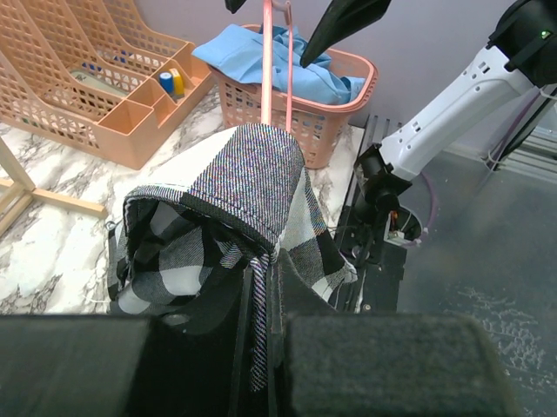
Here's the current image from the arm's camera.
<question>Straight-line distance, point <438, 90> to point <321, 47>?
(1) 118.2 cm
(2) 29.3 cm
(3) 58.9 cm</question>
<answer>(3) 58.9 cm</answer>
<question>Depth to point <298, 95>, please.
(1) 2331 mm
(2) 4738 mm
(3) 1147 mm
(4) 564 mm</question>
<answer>(4) 564 mm</answer>
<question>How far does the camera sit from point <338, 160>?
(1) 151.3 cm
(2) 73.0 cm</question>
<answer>(2) 73.0 cm</answer>
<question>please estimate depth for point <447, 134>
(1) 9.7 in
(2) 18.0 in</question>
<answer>(2) 18.0 in</answer>
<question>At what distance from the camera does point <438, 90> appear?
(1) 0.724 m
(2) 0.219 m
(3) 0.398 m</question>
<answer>(1) 0.724 m</answer>
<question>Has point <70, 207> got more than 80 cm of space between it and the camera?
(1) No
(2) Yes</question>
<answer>(1) No</answer>
